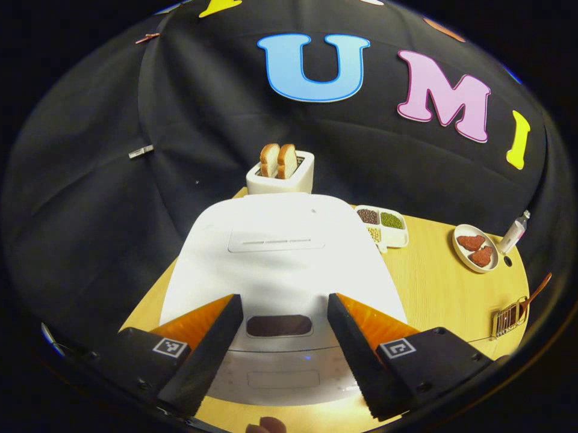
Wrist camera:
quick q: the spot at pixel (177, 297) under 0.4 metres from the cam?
yes
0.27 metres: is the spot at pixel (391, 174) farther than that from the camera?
yes
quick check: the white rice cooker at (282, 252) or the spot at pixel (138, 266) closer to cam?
the white rice cooker at (282, 252)
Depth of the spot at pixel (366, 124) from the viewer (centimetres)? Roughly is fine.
43 centimetres
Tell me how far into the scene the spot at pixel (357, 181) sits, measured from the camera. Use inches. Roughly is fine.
21 inches
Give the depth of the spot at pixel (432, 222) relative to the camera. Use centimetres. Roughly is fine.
37 centimetres
